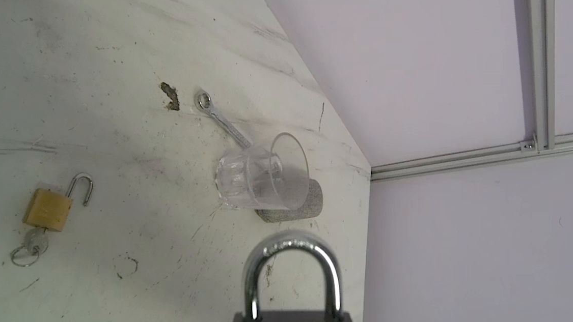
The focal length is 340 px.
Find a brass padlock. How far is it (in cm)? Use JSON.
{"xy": [47, 210], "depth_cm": 25.2}
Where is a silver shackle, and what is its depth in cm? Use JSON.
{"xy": [289, 240], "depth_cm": 9.2}
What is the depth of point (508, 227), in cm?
72.9
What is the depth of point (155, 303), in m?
0.325
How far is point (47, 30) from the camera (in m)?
0.280
